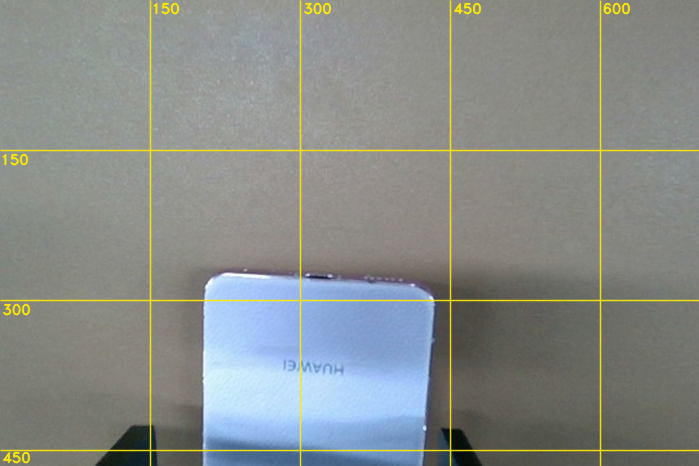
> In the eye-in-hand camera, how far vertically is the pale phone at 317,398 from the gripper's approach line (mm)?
It's 17mm up.
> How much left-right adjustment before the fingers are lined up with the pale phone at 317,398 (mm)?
Approximately 6mm right.
